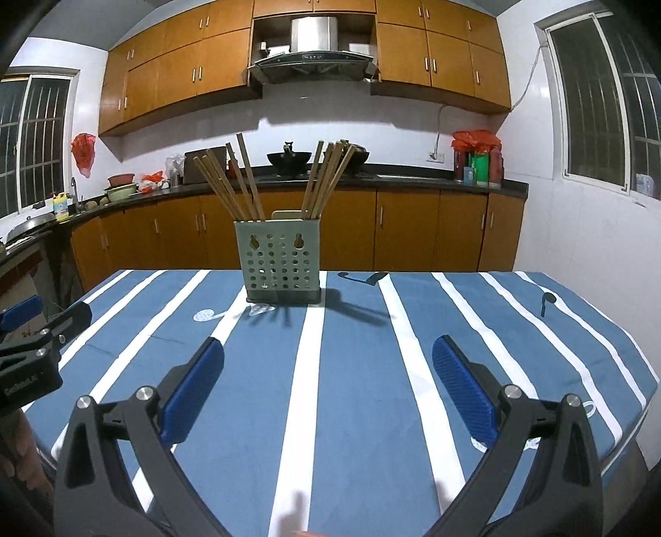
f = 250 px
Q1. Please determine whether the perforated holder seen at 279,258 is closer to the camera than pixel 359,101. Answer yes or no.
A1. yes

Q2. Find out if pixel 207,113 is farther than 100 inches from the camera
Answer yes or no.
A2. no

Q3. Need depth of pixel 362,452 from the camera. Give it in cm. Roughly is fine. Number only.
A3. 18

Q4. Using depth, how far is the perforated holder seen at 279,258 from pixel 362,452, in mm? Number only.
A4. 296

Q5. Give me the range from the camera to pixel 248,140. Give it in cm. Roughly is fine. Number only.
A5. 184

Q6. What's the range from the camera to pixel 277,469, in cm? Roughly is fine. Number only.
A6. 16

